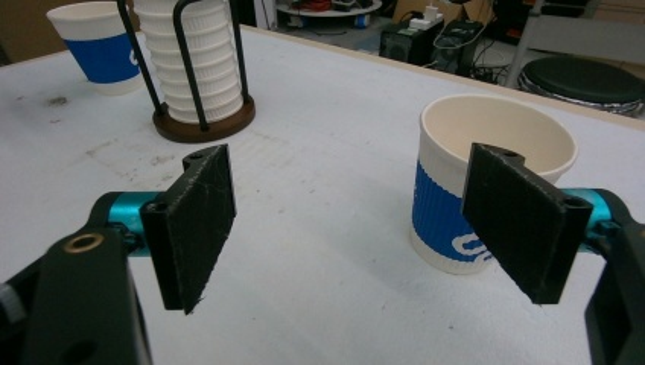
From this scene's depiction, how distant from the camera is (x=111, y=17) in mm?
354

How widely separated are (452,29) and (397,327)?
1794 mm

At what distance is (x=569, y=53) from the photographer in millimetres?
1519

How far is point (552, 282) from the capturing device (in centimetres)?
7.5

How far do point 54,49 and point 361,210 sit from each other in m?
2.017

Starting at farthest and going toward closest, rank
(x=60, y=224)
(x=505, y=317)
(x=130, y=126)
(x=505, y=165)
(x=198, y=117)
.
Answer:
(x=130, y=126) > (x=198, y=117) > (x=60, y=224) > (x=505, y=317) > (x=505, y=165)

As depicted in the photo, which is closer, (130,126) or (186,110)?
(186,110)

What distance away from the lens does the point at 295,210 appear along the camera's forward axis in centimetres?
25.4

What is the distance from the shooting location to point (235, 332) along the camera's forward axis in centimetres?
18.2

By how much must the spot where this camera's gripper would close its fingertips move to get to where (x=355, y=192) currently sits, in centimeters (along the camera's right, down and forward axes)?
(1.8, 0.2, 15.6)

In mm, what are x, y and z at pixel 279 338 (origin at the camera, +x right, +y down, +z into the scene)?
(-23, 85, 179)

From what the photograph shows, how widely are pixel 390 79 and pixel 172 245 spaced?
16.40 inches

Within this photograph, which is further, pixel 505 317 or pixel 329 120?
pixel 329 120

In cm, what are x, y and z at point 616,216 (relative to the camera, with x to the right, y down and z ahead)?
(6.8, 0.8, 7.6)

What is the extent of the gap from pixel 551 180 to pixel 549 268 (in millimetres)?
87

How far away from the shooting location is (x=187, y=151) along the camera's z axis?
315 millimetres

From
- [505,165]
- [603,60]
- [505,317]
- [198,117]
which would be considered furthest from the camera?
[603,60]

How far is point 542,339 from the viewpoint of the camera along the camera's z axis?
177 millimetres

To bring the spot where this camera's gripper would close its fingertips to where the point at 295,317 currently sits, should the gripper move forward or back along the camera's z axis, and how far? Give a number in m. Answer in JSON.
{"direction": "forward", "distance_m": 0.076}

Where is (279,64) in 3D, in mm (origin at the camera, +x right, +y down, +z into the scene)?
(-63, -171, 482)

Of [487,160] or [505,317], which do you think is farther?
[505,317]

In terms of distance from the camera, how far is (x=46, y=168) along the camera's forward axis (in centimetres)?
29.6

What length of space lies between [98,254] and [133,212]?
1.9 centimetres

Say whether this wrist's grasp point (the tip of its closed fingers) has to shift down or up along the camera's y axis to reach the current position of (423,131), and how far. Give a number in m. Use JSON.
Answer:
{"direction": "up", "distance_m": 0.032}

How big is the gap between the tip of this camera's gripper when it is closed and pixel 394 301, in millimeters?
110

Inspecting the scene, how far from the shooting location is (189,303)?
0.076 meters

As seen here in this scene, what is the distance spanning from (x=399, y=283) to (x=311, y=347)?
66 mm
